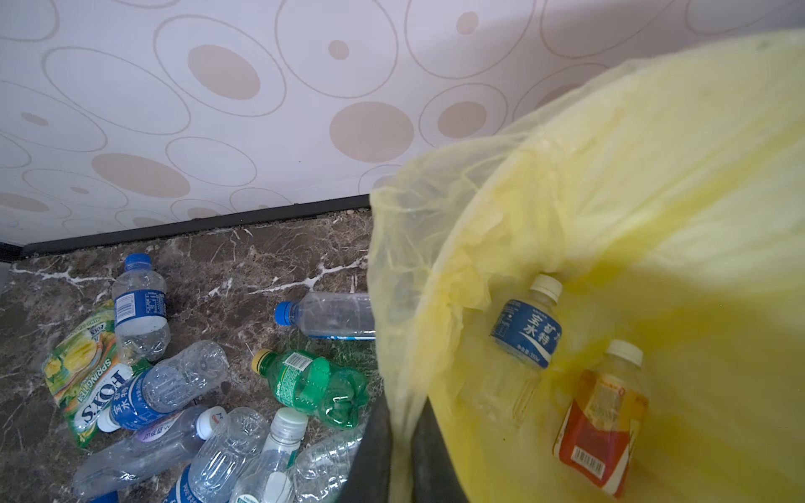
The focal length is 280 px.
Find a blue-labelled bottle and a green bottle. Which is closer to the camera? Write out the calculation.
Blue-labelled bottle: pixel (155, 393), depth ≈ 35.0 cm
Green bottle: pixel (323, 388), depth ≈ 31.8 cm
Comparison: 31.8 < 35.0
Answer: green bottle
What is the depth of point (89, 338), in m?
0.426
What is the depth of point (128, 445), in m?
0.347
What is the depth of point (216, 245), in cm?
46.2
